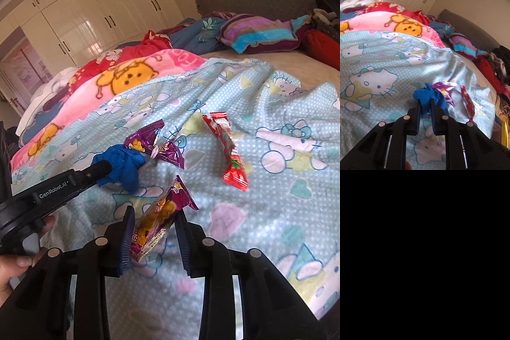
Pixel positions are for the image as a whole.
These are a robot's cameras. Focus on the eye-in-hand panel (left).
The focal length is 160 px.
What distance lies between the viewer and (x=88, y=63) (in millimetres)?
644

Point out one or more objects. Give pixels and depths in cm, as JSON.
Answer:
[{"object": "purple-and-yellow snack packet", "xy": [161, 222], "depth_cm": 11.1}, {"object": "red stick wrapper", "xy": [230, 154], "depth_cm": 14.8}]

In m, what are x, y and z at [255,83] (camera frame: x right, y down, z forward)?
(0.170, -0.165, 0.248)

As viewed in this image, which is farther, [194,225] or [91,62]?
[91,62]

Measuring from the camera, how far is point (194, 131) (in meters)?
0.223

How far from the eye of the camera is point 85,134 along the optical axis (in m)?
0.357

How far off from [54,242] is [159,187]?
180 mm

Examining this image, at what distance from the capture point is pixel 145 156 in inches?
8.01

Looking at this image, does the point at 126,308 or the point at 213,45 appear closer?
the point at 126,308

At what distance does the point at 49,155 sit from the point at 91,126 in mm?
155

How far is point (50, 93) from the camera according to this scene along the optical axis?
0.806m

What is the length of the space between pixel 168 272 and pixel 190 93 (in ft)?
0.951

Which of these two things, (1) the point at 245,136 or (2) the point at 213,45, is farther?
(2) the point at 213,45

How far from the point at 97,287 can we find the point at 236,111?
10.20 inches

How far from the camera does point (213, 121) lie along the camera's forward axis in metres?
0.185

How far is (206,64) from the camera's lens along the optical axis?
1.184 feet

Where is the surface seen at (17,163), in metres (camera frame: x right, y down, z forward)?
(-0.657, -0.033, 0.463)

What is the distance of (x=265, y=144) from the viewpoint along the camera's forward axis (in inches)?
6.57
